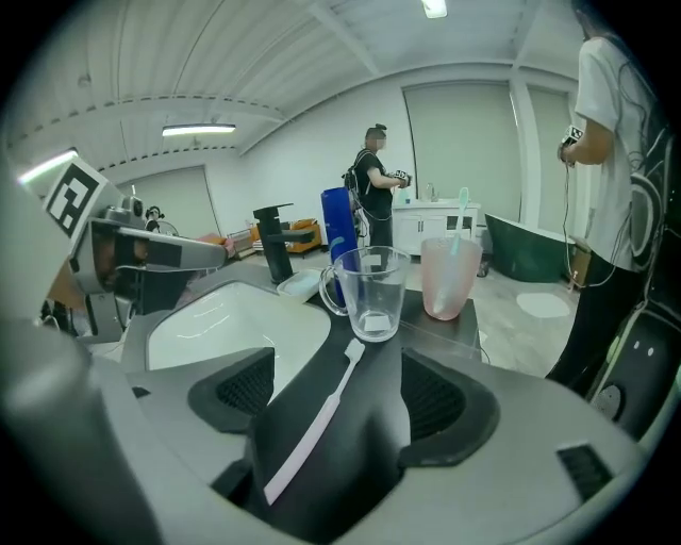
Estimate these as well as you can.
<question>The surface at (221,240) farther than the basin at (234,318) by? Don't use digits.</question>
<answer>Two hundred eighty-four centimetres</answer>
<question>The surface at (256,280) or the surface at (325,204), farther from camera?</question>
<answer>The surface at (256,280)</answer>
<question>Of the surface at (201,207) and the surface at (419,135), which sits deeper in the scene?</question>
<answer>The surface at (201,207)</answer>
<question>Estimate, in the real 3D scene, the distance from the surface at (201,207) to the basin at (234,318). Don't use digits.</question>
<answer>Four hundred forty-nine centimetres</answer>
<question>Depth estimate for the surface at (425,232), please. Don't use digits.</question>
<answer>One hundred seventy-six centimetres</answer>
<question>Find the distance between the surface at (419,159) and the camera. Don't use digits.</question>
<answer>One hundred ninety centimetres</answer>
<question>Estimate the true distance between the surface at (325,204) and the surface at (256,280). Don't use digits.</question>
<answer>Thirty-two centimetres</answer>
